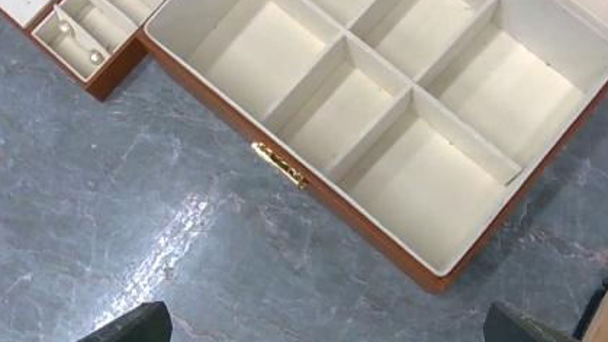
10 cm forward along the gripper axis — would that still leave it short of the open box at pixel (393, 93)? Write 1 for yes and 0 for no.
1

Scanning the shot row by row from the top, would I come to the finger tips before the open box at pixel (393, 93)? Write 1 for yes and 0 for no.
0.

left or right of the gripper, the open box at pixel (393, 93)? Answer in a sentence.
To reach the open box at pixel (393, 93), the hand has to go right.

